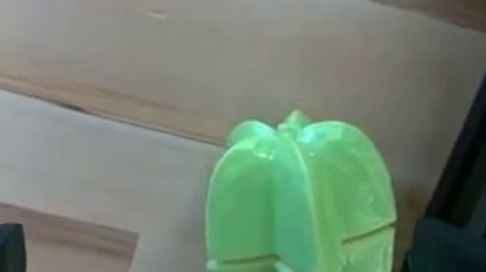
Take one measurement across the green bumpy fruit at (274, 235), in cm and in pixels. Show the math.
Actual size ≈ 5.0 cm
Opposite edges: (206, 230), (392, 246)
Size in pixels = √((392 − 206)² + (246 − 230)²) = 187 px
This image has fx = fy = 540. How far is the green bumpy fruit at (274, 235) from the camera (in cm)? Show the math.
Distance from the camera = focal length × actual size / size in pixels = 540 × 5.0 / 187 = 14.4 cm
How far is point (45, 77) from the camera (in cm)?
15.6
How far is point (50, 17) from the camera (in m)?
0.150
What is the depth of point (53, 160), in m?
0.164
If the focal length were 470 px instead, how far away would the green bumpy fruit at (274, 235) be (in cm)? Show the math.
Distance from the camera = focal length × actual size / size in pixels = 470 × 5.0 / 187 = 12.6 cm
